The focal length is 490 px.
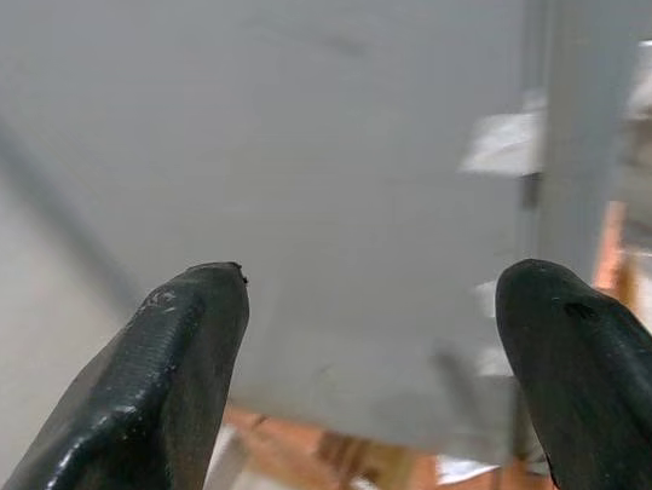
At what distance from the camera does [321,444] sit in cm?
67.3

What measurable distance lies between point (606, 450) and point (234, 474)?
83.3 cm

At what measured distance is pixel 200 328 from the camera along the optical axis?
0.239 feet

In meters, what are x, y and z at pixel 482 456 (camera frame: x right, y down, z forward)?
(0.172, 0.234, 0.531)

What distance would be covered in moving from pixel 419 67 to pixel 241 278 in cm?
17.1

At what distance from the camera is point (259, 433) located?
781 mm

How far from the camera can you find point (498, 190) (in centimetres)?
26.3

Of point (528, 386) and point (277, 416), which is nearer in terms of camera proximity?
point (528, 386)

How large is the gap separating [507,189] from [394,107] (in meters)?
0.074

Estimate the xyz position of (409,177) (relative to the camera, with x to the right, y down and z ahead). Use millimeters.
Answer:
(48, -39, 283)

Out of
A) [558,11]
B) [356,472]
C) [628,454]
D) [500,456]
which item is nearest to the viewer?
[628,454]

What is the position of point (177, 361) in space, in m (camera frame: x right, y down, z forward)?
(-0.019, 0.015, 0.064)

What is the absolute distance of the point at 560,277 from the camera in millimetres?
84

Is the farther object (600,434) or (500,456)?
(500,456)

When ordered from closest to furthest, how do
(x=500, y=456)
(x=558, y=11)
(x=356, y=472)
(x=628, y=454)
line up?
(x=628, y=454), (x=558, y=11), (x=500, y=456), (x=356, y=472)

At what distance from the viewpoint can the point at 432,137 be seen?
25.7 centimetres

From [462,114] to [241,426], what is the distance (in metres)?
0.679

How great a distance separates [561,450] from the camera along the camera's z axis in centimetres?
7.5

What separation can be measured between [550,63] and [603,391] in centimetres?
18.6

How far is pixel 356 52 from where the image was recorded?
0.242 meters

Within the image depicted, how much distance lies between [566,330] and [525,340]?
18 mm

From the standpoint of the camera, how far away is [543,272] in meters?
0.088

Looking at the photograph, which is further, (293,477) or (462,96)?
(293,477)
